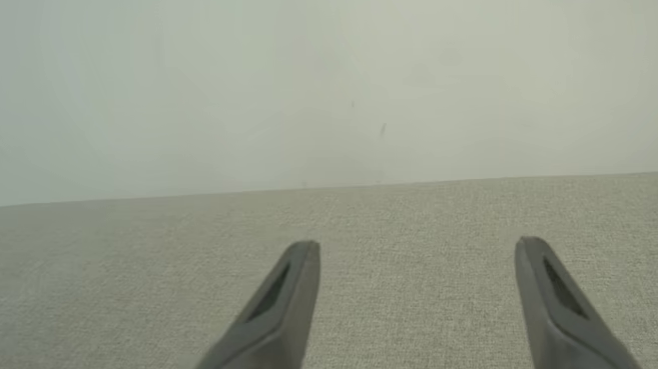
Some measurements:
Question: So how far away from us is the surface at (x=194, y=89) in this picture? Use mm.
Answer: about 692 mm

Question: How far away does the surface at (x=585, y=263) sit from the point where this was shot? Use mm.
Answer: about 280 mm

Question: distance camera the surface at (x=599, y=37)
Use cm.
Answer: about 51.6 cm

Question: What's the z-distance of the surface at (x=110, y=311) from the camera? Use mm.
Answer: about 343 mm

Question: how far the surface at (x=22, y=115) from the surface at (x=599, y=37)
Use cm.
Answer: about 76.9 cm

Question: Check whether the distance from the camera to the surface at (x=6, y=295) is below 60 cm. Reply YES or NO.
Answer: YES

